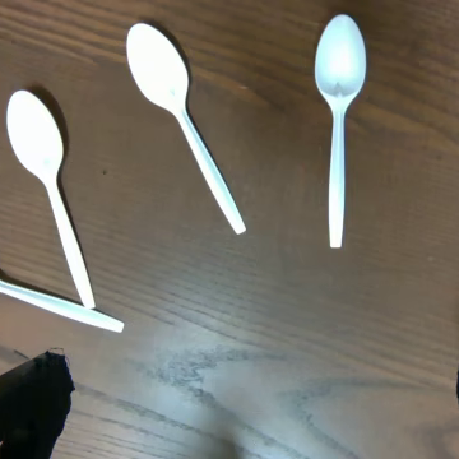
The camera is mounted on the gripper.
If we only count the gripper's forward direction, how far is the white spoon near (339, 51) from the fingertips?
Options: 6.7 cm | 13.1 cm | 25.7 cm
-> 25.7 cm
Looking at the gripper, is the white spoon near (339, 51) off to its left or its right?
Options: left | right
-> right
